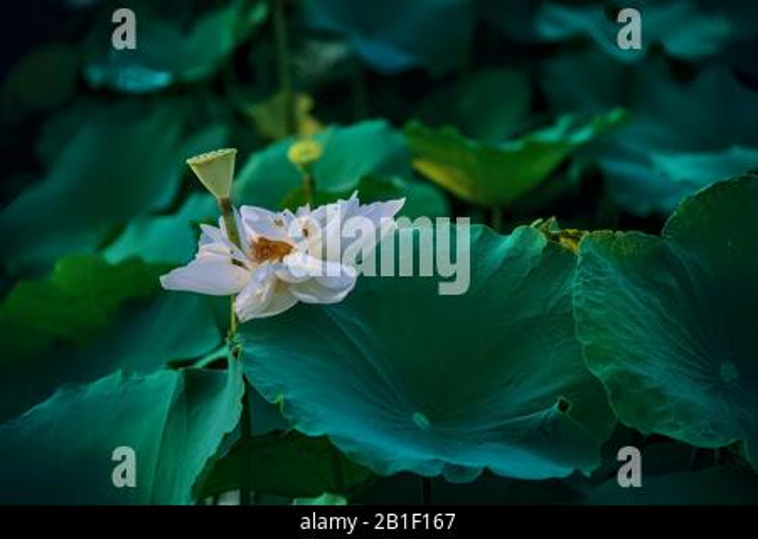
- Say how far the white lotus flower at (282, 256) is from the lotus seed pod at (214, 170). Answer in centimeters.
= 9.7
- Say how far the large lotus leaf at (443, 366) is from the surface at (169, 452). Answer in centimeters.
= 27.1
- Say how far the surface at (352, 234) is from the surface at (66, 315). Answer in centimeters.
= 67.7
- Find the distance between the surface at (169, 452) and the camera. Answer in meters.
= 1.922
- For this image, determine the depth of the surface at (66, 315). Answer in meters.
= 2.394
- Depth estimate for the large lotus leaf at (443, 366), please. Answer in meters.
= 1.941
